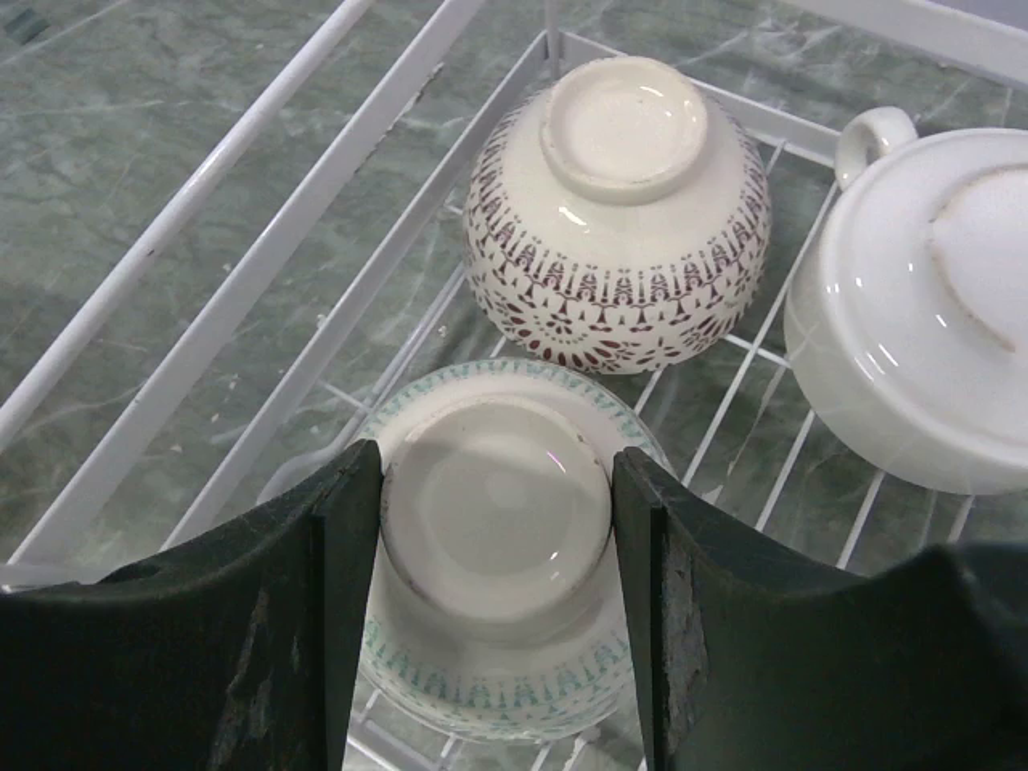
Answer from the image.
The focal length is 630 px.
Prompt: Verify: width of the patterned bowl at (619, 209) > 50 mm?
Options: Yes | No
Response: Yes

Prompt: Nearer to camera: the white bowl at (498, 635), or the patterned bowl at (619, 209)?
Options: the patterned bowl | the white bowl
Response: the white bowl

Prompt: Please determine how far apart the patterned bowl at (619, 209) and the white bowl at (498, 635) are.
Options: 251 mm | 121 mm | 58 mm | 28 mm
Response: 121 mm

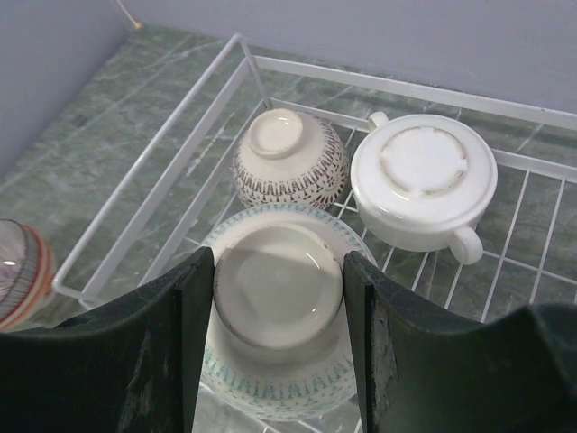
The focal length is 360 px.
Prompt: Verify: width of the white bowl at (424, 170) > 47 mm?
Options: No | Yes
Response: Yes

